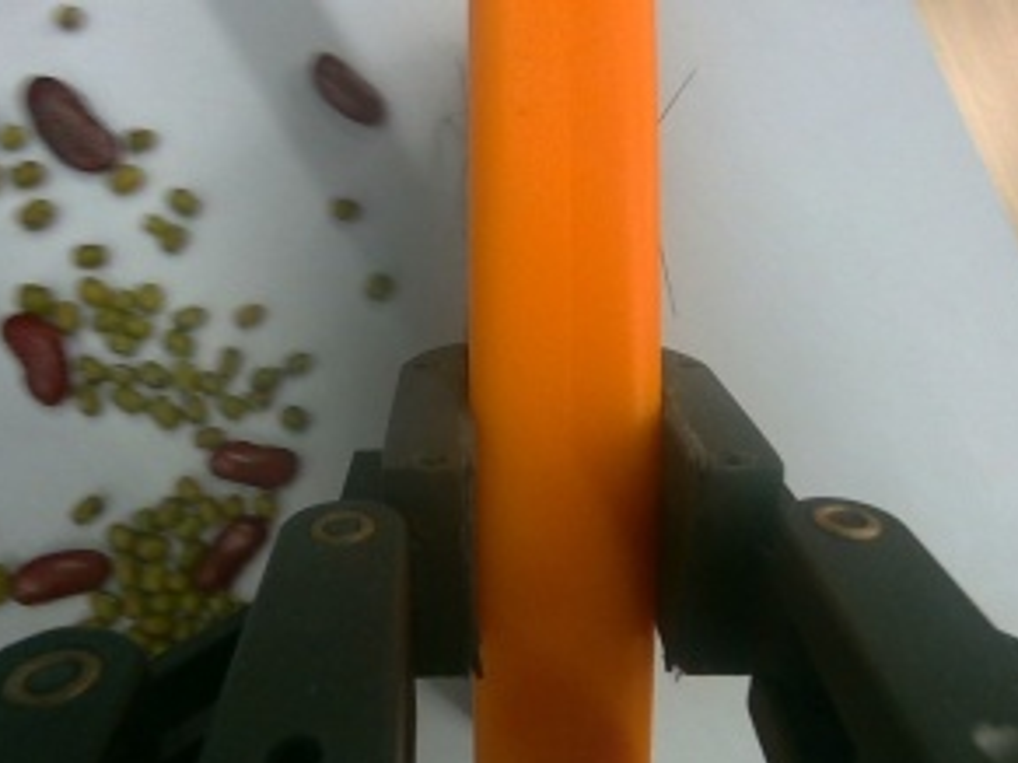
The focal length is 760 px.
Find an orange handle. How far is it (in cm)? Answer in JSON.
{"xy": [561, 330], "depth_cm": 7.0}
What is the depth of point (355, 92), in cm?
14.3
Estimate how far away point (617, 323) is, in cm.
7.0
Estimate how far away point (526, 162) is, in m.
0.070
